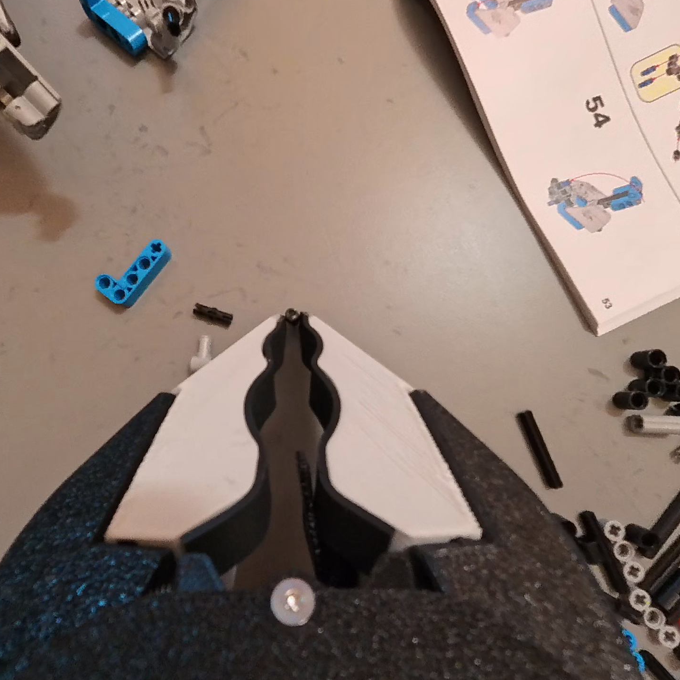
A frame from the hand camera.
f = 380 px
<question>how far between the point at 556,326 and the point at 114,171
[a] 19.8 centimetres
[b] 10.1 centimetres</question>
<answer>a</answer>
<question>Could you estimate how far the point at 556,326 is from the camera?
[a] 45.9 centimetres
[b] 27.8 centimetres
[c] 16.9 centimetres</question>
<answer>c</answer>
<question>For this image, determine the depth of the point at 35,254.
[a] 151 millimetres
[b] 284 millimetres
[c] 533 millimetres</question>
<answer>a</answer>
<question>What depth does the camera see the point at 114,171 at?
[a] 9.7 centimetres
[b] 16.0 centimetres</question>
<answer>b</answer>
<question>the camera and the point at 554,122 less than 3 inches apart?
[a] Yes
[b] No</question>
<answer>b</answer>
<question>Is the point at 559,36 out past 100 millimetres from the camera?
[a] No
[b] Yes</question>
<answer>b</answer>
